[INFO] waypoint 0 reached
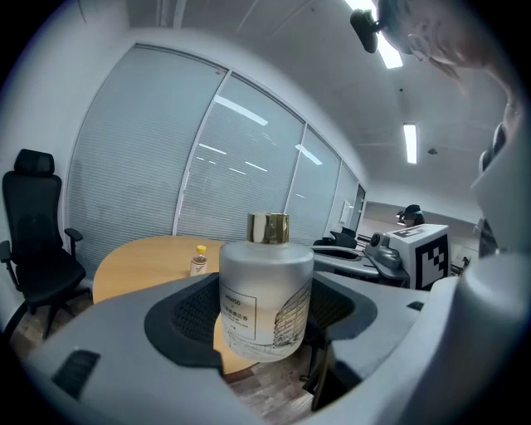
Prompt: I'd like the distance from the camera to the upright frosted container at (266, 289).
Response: 0.2 feet.

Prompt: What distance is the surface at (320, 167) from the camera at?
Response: 5.7 feet.

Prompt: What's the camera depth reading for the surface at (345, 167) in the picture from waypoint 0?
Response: 7.2 feet.

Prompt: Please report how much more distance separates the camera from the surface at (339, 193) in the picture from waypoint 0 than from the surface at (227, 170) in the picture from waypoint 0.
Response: 3.6 feet.

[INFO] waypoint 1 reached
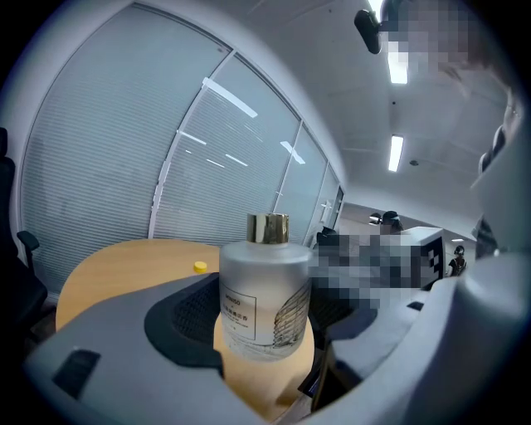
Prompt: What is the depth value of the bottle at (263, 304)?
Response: 0.2 feet.

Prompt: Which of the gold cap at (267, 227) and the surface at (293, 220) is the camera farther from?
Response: The surface at (293, 220).

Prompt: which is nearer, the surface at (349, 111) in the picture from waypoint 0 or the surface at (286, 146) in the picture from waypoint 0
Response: The surface at (286, 146) in the picture from waypoint 0.

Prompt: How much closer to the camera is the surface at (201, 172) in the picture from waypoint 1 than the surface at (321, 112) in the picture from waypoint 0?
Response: 2.6 feet.

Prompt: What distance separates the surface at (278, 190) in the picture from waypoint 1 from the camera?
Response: 4.6 feet.

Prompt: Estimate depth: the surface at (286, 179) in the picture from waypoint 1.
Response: 4.8 feet.

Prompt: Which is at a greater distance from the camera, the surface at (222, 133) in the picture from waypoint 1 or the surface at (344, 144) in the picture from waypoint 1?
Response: The surface at (344, 144) in the picture from waypoint 1.

